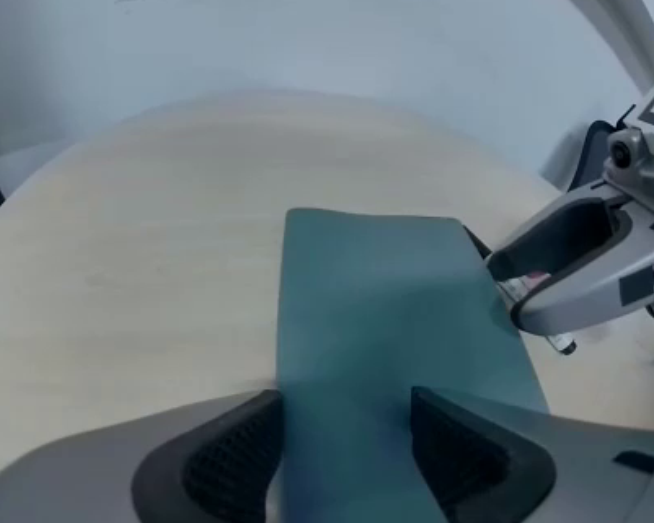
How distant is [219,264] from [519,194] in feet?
1.544

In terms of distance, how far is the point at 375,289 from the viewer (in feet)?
0.436

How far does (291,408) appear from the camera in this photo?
0.324 feet

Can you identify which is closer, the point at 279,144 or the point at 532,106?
the point at 279,144

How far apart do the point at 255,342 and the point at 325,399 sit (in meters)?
0.054

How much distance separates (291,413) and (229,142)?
1.077 ft

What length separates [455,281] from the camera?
138mm

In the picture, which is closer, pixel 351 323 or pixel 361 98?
pixel 351 323

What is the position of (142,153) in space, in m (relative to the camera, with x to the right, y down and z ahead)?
(-0.237, -0.139, 0.268)

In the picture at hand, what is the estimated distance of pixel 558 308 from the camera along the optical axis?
90 millimetres

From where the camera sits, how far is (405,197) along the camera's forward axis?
0.864ft

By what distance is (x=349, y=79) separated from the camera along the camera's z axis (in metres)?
0.591

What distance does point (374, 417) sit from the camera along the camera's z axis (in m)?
0.097

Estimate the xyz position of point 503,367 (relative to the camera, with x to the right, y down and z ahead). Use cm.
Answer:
(9.6, 5.8, 10.8)

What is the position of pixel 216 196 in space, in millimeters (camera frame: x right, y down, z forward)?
(-104, -61, 220)

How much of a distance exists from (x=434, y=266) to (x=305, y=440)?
0.119 meters

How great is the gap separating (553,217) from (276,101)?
537 millimetres

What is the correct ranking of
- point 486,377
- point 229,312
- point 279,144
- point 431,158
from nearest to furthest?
point 486,377
point 229,312
point 279,144
point 431,158

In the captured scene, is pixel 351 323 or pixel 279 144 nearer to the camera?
pixel 351 323

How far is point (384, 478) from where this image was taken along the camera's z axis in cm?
8.1

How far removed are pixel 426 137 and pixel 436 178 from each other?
7.93 inches

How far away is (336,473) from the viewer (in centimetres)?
8.2

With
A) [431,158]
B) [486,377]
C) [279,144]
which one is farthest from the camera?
[431,158]
